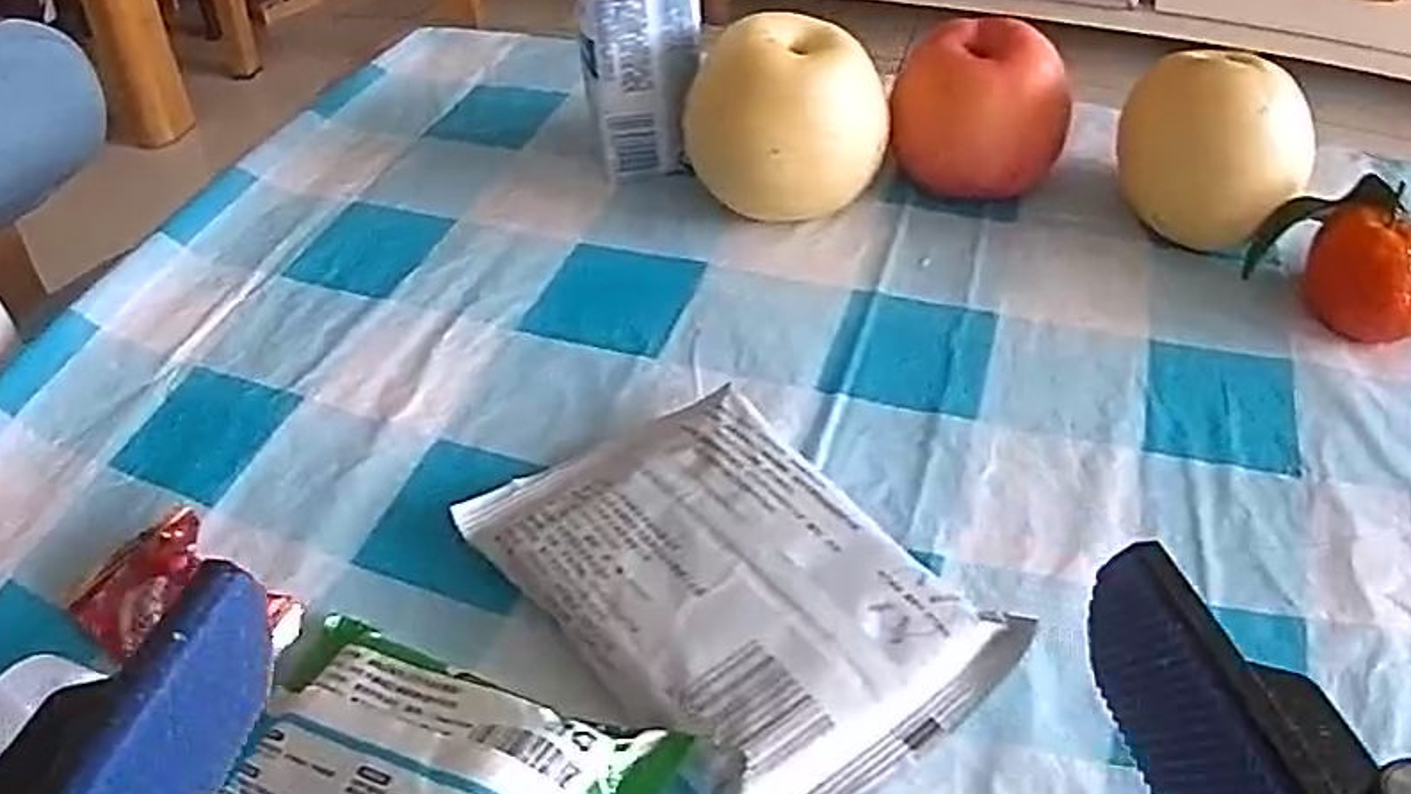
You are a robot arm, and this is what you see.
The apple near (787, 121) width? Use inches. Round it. 3
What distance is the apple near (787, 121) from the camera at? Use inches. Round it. 16
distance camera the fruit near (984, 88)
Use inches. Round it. 16
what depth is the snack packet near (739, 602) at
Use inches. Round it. 11
